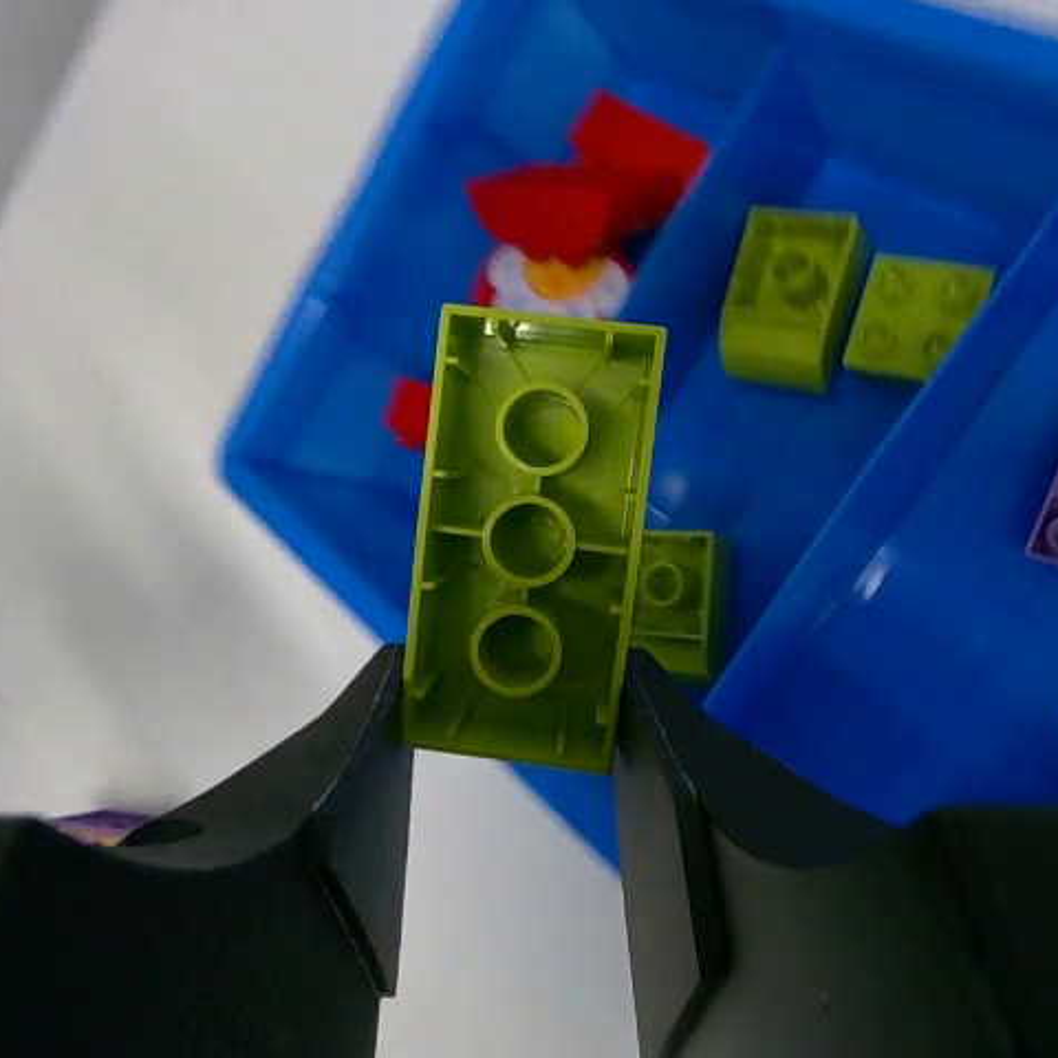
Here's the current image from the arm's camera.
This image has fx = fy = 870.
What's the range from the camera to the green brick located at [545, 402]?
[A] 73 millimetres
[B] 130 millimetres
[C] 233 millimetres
B
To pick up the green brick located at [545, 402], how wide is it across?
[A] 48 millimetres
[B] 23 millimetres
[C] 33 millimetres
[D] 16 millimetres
C
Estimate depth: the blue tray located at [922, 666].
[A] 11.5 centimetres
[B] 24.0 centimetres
B
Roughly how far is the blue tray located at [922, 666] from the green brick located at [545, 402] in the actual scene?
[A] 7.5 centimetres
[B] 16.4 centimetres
B
